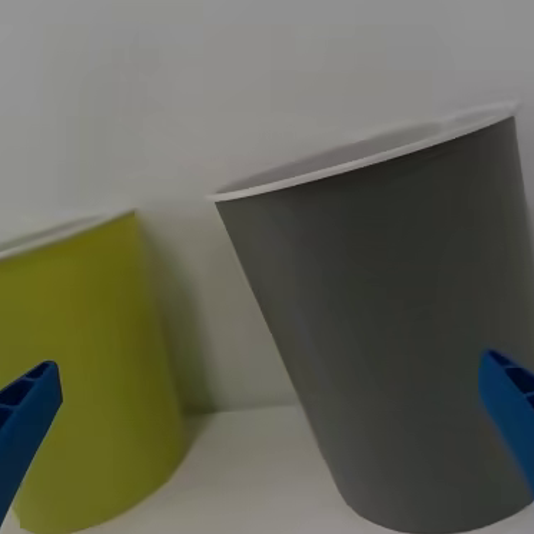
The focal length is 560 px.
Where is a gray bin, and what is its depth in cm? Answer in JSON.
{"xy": [382, 291], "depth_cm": 30.4}
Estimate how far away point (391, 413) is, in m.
0.32
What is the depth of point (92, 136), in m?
0.56
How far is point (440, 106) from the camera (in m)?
0.44
